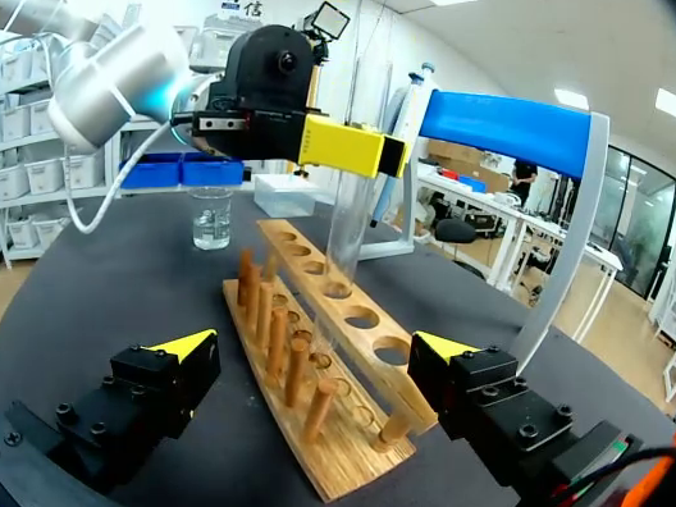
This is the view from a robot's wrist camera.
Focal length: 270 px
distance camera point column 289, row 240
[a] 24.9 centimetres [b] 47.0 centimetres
[a]
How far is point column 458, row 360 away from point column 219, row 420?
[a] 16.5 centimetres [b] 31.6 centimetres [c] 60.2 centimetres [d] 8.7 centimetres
[a]
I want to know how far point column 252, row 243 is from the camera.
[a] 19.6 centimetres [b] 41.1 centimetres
[b]
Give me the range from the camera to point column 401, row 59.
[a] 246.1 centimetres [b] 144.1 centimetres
[a]
